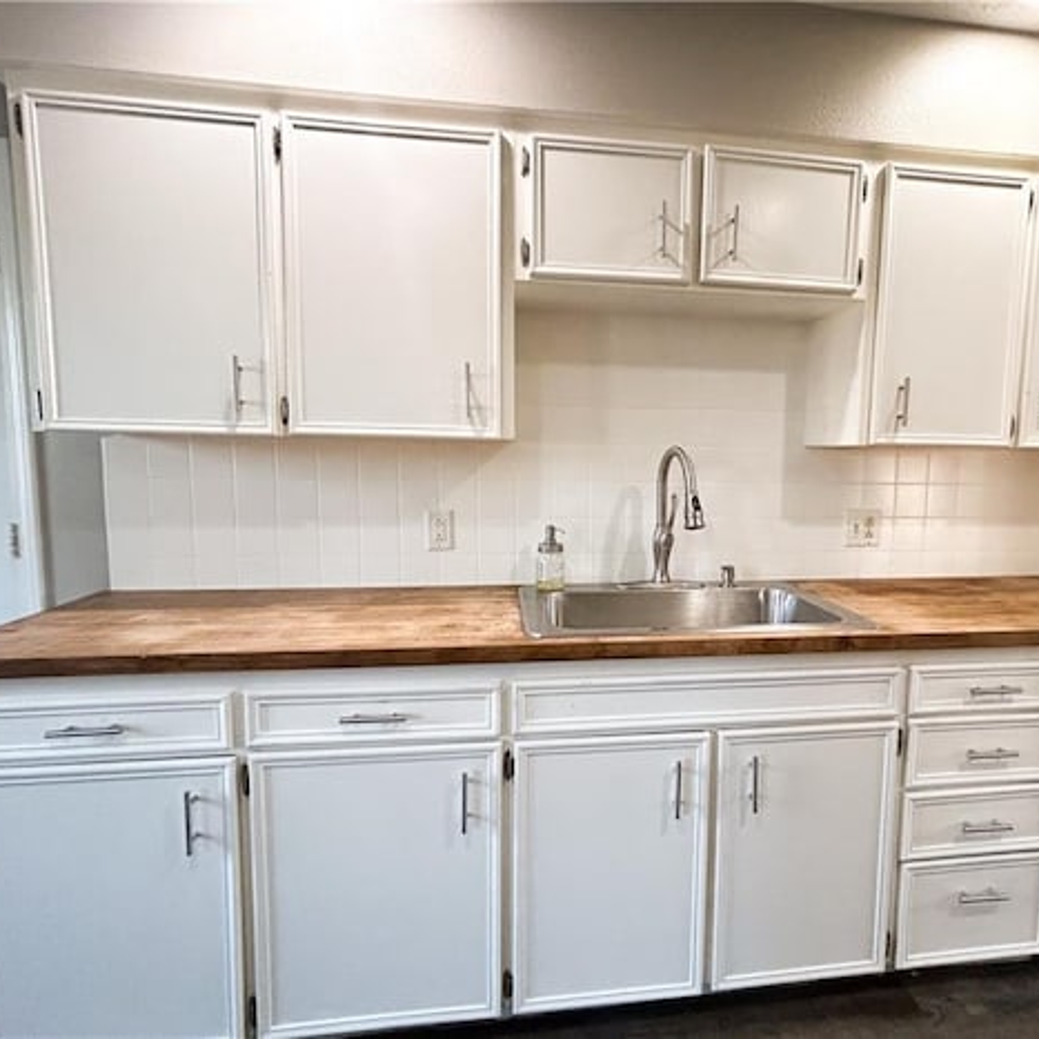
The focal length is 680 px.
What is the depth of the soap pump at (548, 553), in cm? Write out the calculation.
Edges: (550, 523), (550, 591)
Physical span: about 20.5 cm
Apparent span = 591 - 523 = 68 px
Depth = focal length * physical span / apparent span = 680 * 20.5 / 68 = 205.0 cm
